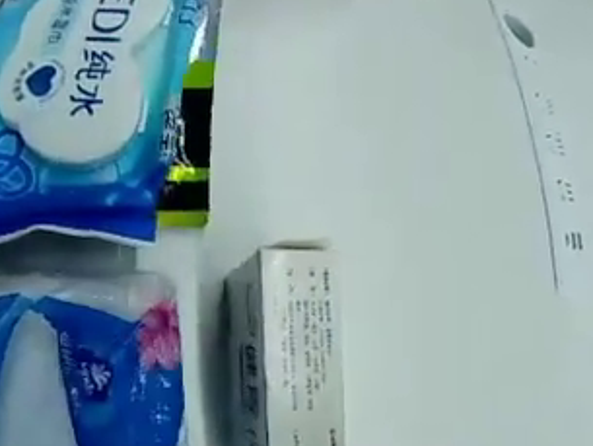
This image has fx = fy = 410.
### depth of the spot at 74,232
Around 13.5 cm

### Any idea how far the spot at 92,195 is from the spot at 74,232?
Around 1.6 cm

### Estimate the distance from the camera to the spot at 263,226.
Around 20.2 cm

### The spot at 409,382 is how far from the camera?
Around 20.4 cm

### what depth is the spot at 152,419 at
Around 12.2 cm

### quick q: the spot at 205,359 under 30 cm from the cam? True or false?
True

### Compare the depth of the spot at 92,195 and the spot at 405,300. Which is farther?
The spot at 405,300

